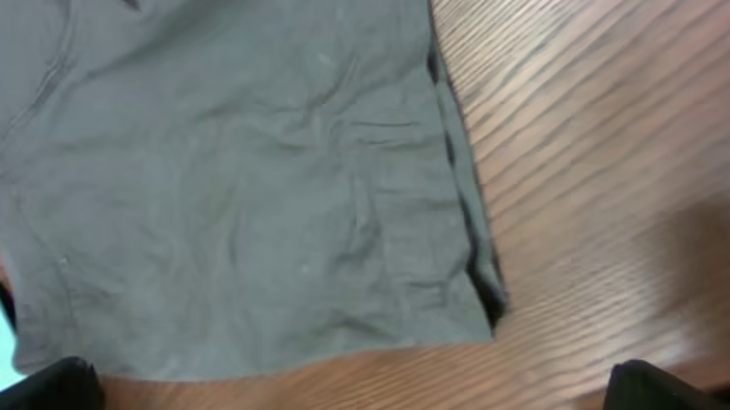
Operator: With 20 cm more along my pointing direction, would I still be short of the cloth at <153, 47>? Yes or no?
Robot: yes
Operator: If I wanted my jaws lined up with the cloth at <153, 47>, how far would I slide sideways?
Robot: left by 143 mm
